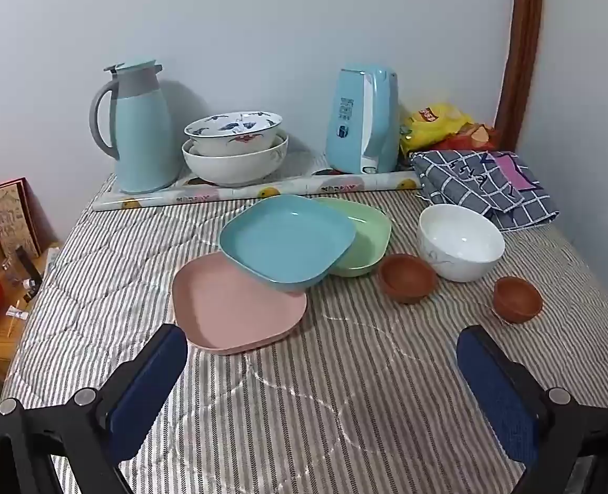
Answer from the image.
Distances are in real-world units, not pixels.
distance from pixel (x=559, y=277) to pixel (x=97, y=41)	96.7 cm
pixel (x=559, y=277) vs pixel (x=490, y=385) depth delta	31.1 cm
pixel (x=200, y=111) farther than pixel (x=204, y=288) by	23.6 cm
depth gap pixel (x=56, y=200) vs pixel (x=454, y=430)	41.1 cm
pixel (x=97, y=41) z-depth	46.7 cm
real distance pixel (x=56, y=200) to pixel (x=454, y=430)	93.4 cm
